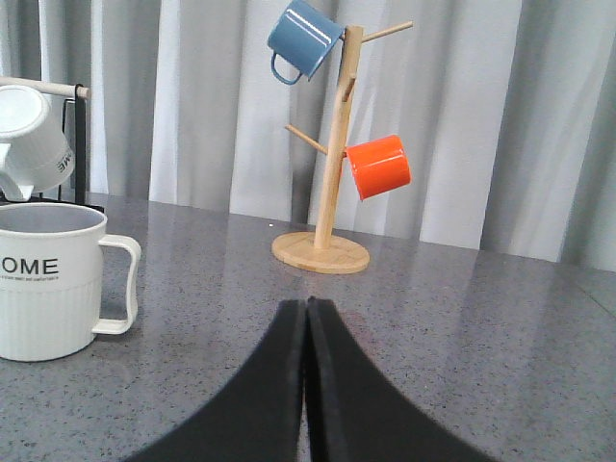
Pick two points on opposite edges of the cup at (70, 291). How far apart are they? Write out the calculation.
Real size ≈ 11.7 cm
Endpoints: (70, 204), (70, 353)
Size in pixels = 353 − 204 = 149 px
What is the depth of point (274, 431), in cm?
6.2
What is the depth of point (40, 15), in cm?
72.2
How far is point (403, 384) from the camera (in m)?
0.373
